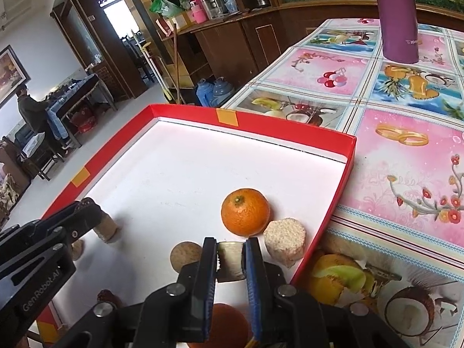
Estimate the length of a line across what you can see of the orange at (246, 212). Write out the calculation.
True span ≈ 3.1 cm
Edge pixels: (221, 212), (270, 212)
Apparent span = 270 - 221 = 49 px
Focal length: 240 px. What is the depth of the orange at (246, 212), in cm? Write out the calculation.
Distance from the camera = focal length · true span / apparent span = 240 · 3.1 / 49 = 15.2 cm
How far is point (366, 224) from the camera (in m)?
0.138
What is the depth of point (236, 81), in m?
1.554
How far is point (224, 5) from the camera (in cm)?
129.1
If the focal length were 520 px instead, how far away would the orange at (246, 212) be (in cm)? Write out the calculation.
Distance from the camera = focal length · true span / apparent span = 520 · 3.1 / 49 = 32.9 cm
